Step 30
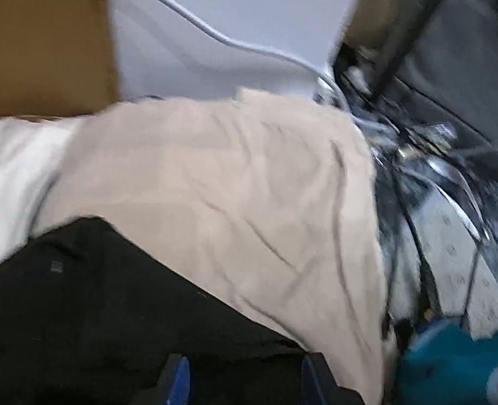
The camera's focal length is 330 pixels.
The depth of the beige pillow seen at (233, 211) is 238 mm.
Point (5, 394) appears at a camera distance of 145 mm.
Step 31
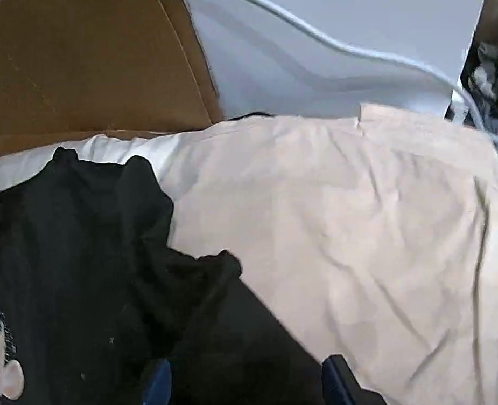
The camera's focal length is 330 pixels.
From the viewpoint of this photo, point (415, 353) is 158 mm away.
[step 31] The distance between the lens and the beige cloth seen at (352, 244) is 195 mm.
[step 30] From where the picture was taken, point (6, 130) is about 303 mm away.
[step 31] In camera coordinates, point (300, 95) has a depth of 274 mm.
